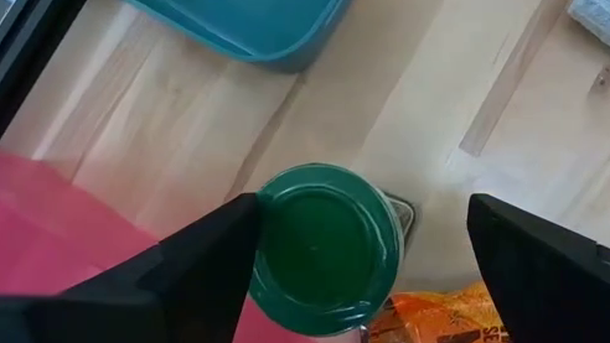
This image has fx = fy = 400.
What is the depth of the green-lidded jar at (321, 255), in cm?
10.4
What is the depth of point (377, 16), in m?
0.221
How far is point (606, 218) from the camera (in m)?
0.201
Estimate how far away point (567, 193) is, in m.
0.204
